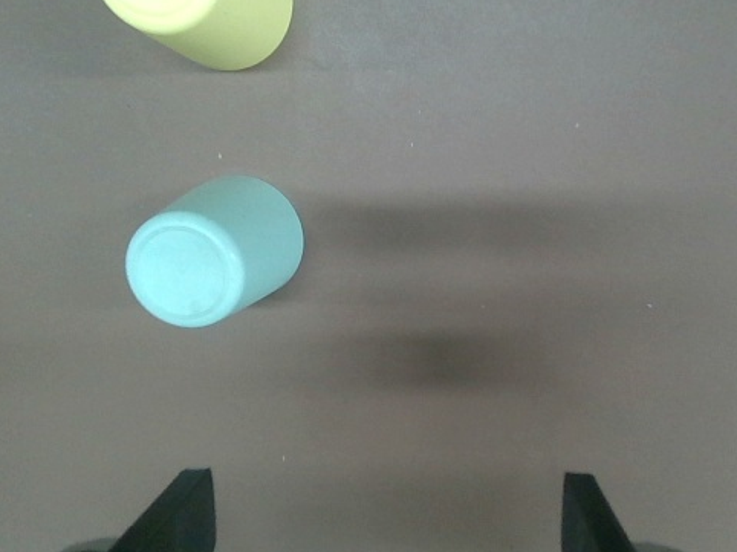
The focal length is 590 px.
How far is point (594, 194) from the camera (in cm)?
34.4
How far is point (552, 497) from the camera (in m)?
0.394
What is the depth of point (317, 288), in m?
0.360
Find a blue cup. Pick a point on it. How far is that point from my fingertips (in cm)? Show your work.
Where the fingertips would meet: pixel (394, 486), depth ≈ 16.4 cm
Blue cup: pixel (224, 246), depth ≈ 27.0 cm
Ahead = object depth - fingertip depth = 27.0 - 16.4 = 10.6 cm
Right of the fingertips ≈ -8.5 cm
Down from the fingertips ≈ -7.1 cm
Total distance = √(ahead² + right² + down²) = √(10.6² + (-8.5)² + (-7.1)²) = 15.3 cm
